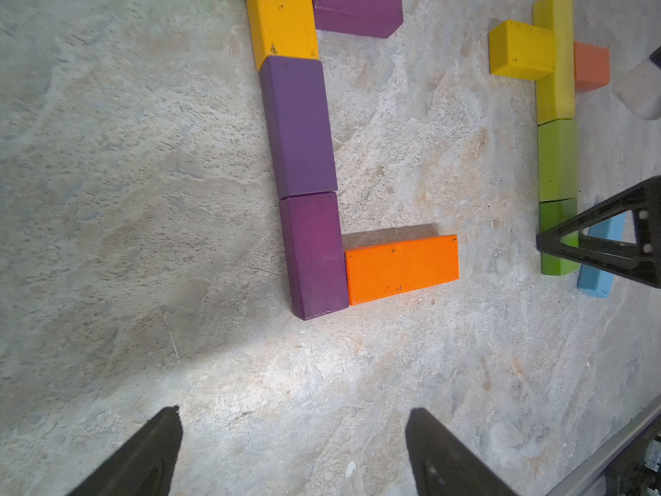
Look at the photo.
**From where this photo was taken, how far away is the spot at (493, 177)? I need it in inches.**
9.2

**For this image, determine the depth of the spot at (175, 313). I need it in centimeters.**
11.7

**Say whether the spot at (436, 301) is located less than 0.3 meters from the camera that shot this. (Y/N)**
Y

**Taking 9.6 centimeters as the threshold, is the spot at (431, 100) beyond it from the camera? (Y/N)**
Y

